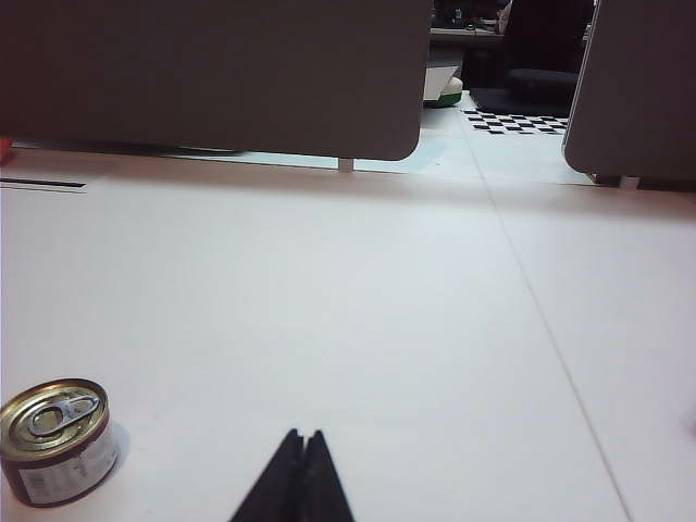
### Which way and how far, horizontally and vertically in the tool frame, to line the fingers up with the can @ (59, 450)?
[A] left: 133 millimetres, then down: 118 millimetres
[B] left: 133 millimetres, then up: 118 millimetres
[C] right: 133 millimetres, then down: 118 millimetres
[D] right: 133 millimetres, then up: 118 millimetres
[A]

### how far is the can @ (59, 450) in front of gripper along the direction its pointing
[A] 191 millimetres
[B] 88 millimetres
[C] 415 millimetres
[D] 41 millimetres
[B]

